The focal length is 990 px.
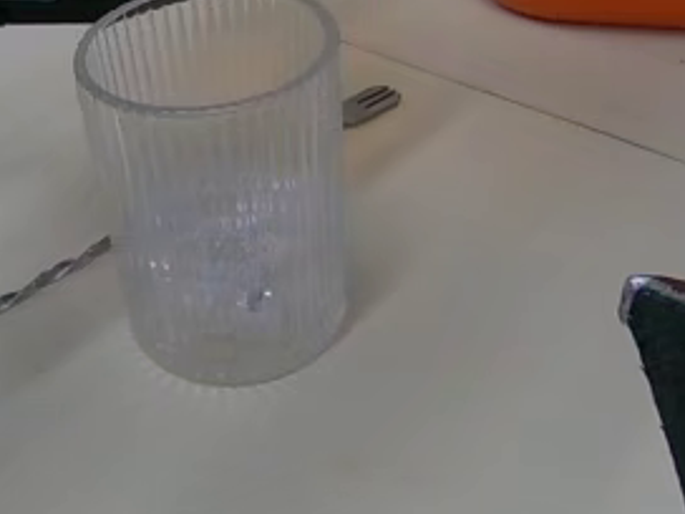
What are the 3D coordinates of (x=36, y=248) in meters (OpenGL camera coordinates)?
(-0.105, 0.003, -0.329)

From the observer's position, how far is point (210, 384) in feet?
0.94

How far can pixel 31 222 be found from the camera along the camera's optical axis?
339mm

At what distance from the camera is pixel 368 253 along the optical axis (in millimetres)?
328

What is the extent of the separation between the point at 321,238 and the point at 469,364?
58 millimetres

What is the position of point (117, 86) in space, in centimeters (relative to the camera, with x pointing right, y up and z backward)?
(-6.0, 4.6, -25.8)

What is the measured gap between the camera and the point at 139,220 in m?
0.26

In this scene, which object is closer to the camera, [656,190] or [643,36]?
[656,190]

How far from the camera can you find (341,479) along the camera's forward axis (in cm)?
26.1

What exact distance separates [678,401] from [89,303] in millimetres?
238

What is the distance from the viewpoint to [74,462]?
263 millimetres

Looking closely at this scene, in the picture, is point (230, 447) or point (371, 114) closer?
point (230, 447)

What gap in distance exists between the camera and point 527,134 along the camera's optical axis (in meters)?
0.38

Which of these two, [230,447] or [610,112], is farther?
[610,112]

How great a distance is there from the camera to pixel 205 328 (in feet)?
0.90

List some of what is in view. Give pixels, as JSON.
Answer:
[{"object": "glass", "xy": [217, 185]}]

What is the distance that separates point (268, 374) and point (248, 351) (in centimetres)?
1.1

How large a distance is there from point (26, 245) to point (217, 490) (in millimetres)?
124
